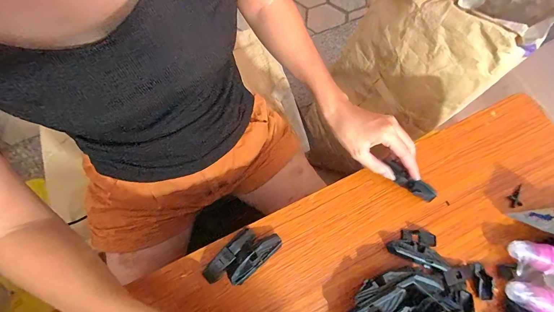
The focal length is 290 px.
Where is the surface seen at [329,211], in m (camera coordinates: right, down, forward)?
(0.068, 0.071, 0.372)

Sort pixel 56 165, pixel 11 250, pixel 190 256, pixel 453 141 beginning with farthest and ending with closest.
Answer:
pixel 56 165, pixel 453 141, pixel 190 256, pixel 11 250

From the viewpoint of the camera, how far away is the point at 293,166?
0.569 metres

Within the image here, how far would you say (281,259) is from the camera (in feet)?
1.160

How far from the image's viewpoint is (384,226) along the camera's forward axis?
371mm

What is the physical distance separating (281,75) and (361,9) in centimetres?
85.5

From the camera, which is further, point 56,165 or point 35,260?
point 56,165

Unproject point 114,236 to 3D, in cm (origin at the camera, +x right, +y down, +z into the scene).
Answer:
(-28.4, 14.1, 50.6)

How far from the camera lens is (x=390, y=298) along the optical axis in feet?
0.999

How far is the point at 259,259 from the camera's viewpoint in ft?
1.101

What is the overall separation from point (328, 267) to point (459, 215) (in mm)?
199

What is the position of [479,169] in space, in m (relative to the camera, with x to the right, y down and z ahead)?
(0.288, 0.019, 0.411)

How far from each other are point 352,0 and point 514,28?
1.039m

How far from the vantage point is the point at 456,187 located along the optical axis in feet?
1.339

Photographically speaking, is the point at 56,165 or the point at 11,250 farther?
the point at 56,165

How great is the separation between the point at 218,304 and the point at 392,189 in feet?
0.843

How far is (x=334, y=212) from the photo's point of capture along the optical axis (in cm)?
37.2

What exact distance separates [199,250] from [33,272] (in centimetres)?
15.5

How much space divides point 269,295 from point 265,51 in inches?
25.08

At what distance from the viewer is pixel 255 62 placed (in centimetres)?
77.2

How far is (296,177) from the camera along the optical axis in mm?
558

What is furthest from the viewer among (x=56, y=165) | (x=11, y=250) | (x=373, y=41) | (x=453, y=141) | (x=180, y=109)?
(x=373, y=41)

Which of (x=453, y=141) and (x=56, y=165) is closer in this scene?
(x=453, y=141)
